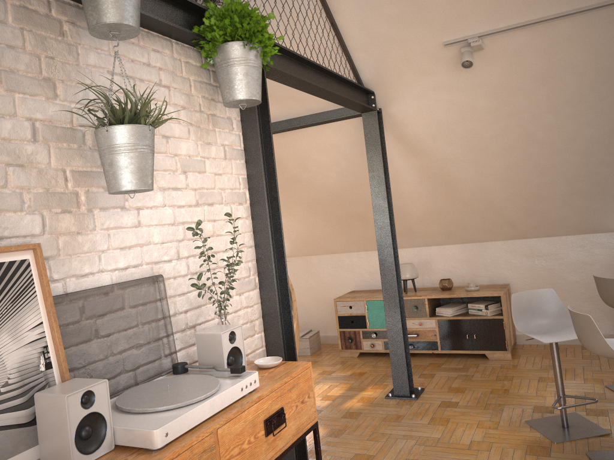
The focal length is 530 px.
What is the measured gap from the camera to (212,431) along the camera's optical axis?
1.51 meters

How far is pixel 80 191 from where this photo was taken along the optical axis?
5.75ft

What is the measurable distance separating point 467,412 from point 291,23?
3.15m

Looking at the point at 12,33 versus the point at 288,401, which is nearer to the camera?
the point at 12,33

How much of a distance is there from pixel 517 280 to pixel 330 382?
223cm

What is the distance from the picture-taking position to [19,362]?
4.62 feet

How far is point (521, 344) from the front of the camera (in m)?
5.47

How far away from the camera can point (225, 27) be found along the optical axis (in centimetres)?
226

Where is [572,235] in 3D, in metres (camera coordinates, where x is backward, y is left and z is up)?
(-5.26, -2.63, -0.28)

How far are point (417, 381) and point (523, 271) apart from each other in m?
1.72

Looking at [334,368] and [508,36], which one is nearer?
[508,36]

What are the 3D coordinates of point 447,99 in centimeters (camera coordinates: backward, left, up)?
(-425, -112, 86)

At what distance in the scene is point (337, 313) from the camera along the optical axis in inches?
227

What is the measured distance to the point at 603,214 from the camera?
494cm

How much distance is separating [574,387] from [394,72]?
2.82 meters

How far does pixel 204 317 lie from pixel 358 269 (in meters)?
4.18

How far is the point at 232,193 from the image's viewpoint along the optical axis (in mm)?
2535

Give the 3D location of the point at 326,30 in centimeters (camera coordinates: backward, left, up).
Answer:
(-397, -15, 132)

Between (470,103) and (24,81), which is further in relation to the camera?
(470,103)

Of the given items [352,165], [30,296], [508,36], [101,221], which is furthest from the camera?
[352,165]

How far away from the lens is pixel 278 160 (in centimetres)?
525

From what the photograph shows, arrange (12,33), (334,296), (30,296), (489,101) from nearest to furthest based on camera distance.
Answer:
(30,296) < (12,33) < (489,101) < (334,296)

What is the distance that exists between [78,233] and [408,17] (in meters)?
2.88
